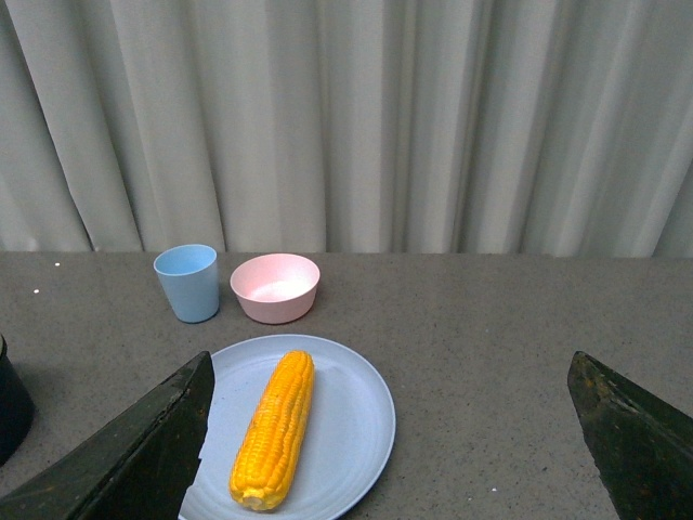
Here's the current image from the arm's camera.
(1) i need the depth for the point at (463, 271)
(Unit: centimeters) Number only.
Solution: 67.5
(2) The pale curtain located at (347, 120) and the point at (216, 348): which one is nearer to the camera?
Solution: point at (216, 348)
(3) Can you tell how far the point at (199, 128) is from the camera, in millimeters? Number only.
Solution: 623
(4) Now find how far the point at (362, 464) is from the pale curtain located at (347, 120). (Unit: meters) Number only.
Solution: 0.464
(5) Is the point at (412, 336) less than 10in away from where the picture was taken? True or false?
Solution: False.
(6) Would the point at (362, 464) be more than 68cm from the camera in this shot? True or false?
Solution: False.
